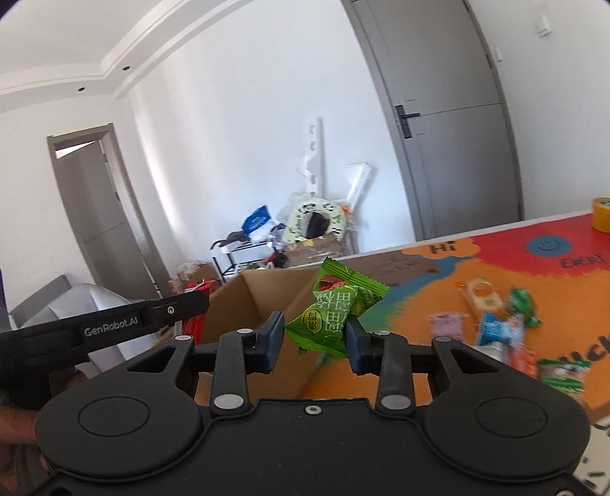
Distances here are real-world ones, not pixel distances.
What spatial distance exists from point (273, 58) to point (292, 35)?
22.3 centimetres

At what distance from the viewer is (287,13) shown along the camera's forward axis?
1.505 m

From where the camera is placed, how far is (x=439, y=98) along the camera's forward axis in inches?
59.65

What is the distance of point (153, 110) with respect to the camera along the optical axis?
2114 millimetres

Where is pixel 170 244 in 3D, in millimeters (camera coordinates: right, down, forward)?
(-1450, -78, 2647)

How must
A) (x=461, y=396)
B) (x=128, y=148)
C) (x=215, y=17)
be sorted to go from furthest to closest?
(x=128, y=148) > (x=215, y=17) > (x=461, y=396)

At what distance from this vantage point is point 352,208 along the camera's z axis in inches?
73.31

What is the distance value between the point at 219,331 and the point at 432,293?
1.044ft

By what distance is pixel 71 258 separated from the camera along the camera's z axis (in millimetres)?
1673

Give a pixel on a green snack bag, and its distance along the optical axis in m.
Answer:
(332, 313), 0.135 m

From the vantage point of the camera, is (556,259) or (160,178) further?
(160,178)

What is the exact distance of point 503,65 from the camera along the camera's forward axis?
1.149 meters

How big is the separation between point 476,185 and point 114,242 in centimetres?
310.6

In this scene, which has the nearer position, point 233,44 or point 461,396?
point 461,396

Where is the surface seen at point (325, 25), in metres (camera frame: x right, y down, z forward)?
(0.077, -1.549, 1.492)

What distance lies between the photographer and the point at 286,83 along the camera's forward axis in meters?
1.749

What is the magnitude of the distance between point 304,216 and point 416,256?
4.204ft

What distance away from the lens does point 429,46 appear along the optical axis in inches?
54.24
